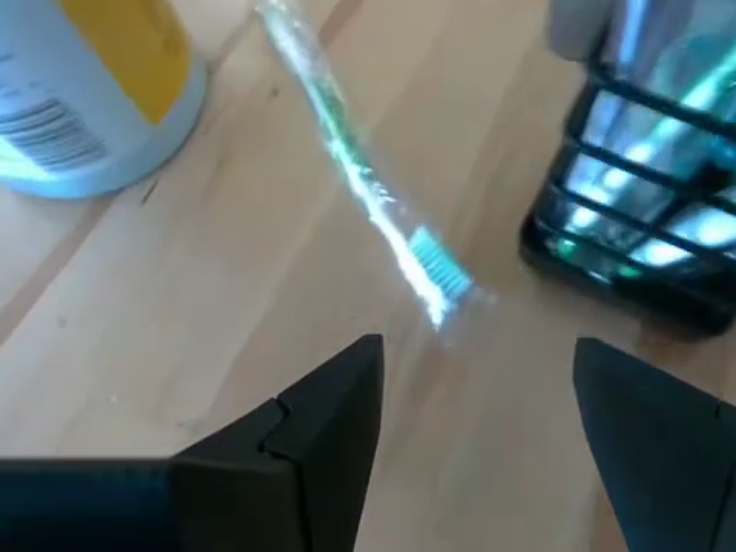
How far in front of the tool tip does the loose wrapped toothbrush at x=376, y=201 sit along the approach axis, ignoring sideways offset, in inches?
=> 4.5
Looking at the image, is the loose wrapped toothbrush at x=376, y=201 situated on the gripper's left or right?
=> left
